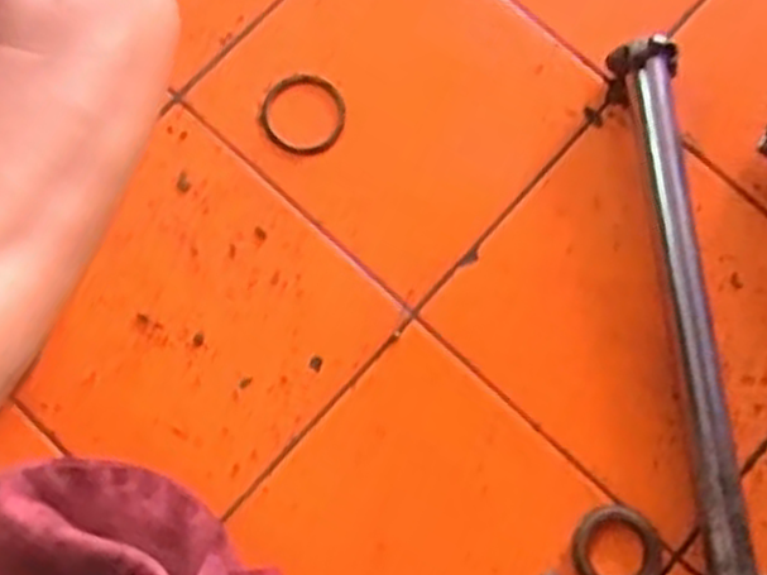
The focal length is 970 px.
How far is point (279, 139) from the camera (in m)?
0.617
